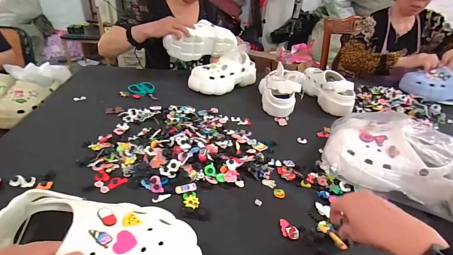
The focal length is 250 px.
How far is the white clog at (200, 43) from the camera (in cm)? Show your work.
Edges: (170, 56), (229, 30)
Real size ≈ 23.6 cm
Apparent size = √((229 − 170)² + (56 − 30)²) = 64 px
Depth = focal length × real size ÷ apparent size = 250 × 23.6 ÷ 64 = 92.2 cm
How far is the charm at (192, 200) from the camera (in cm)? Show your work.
Edges: (193, 191), (193, 209)
Real size ≈ 3.5 cm
Apparent size = 209 − 191 = 18 px
Depth = focal length × real size ÷ apparent size = 250 × 3.5 ÷ 18 = 48.6 cm
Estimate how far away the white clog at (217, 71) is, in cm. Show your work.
Edges: (188, 87), (255, 63)
Real size ≈ 25.4 cm
Apparent size = √((255 − 188)² + (87 − 63)²) = 71 px
Depth = focal length × real size ÷ apparent size = 250 × 25.4 ÷ 71 = 89.4 cm
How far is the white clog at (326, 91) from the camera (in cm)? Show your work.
Edges: (303, 91), (354, 91)
Real size ≈ 17.7 cm
Apparent size = 354 − 303 = 51 px
Depth = focal length × real size ÷ apparent size = 250 × 17.7 ÷ 51 = 86.8 cm
